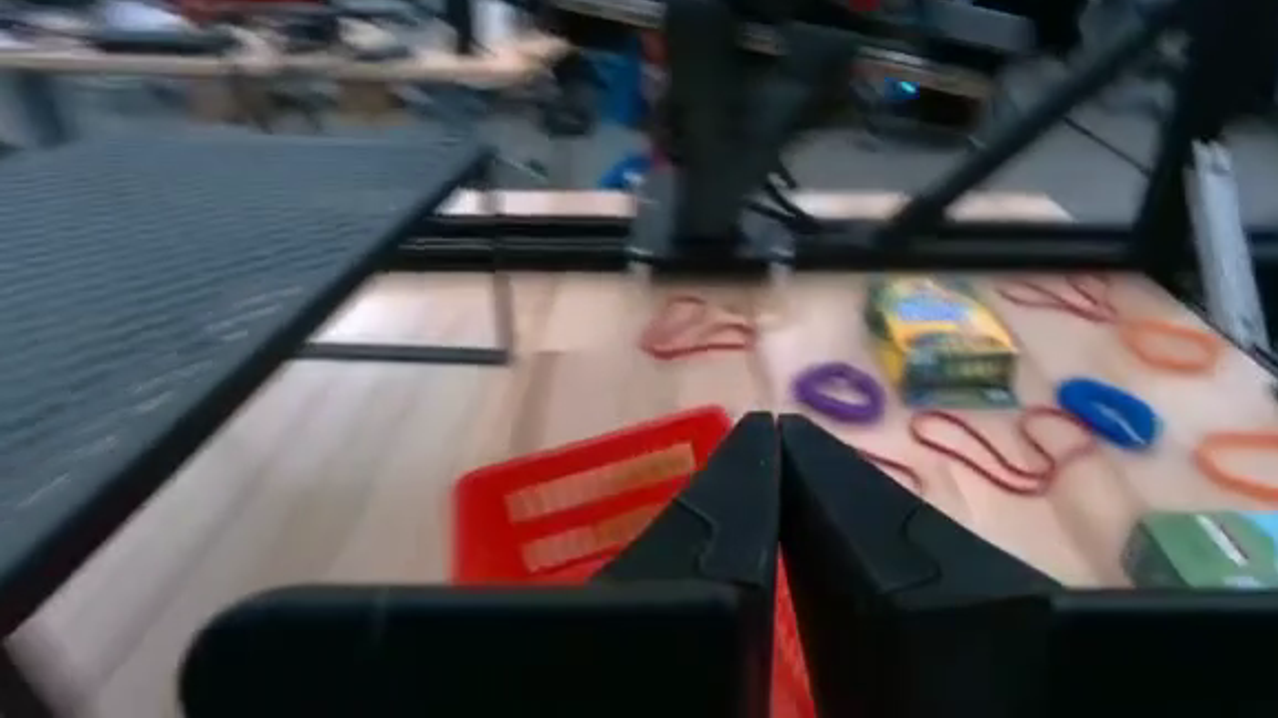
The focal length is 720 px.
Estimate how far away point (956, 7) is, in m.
0.24
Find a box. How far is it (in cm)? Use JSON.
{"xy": [945, 350], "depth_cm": 42.6}
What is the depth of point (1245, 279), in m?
0.50
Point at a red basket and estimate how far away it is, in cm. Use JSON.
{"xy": [558, 507], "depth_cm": 27.9}
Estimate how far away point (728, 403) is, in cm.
41.7
